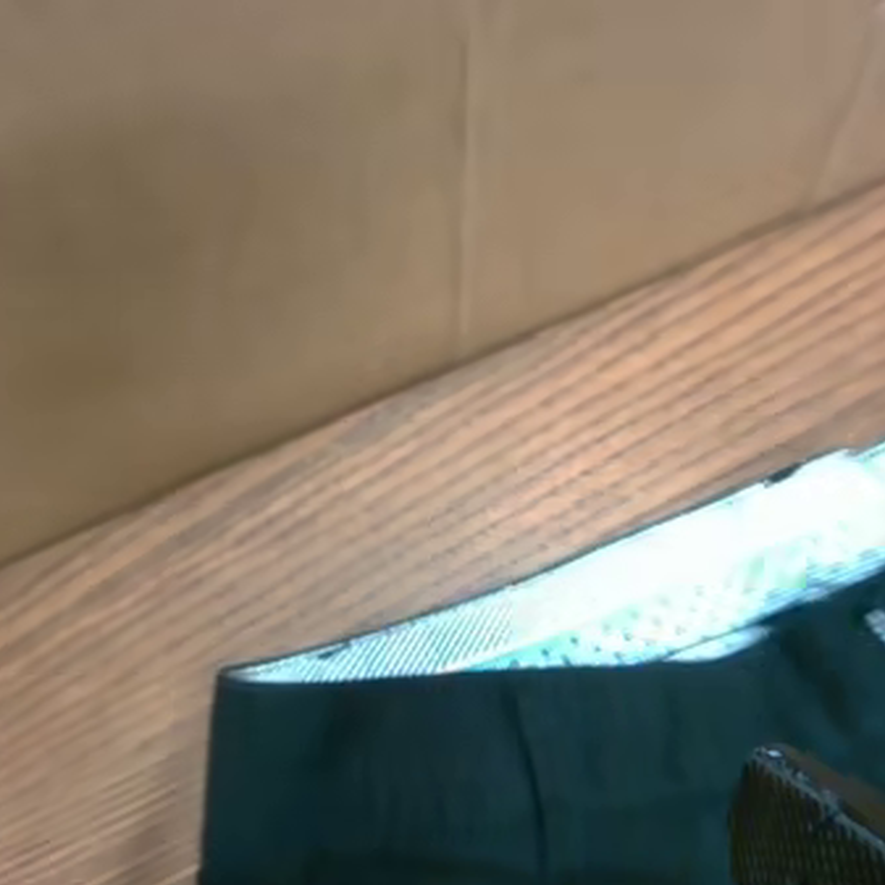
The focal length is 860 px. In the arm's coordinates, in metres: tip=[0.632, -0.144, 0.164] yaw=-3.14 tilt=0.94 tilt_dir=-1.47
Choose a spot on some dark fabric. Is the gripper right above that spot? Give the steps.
Dark fabric: at (476, 804)
Spot straight below the gripper: (416, 859)
Offset right in the picture ~ 0.018 m
Offset up in the picture ~ 0.015 m
Picture right, in the arm's axes = (cos(yaw), sin(yaw)) = (cos(-3.14), sin(-3.14)) = (-1.000, -0.002)
Picture up, in the arm's axes = (-sin(yaw), cos(yaw)) = (0.002, -1.000)
Move = offset right * picture right + offset up * picture up = 0.018 * (-1.000, -0.002) + 0.015 * (0.002, -1.000) = (-0.018, -0.015) m
New position = tip + move = (0.632, -0.144) + (-0.018, -0.015) = (0.614, -0.159) m
Length of the move = sqrt((-0.018)**2 + (-0.015)**2) = 0.023 m
Lined up (within 0.02 m)? 0.023 >= 0.02, so no
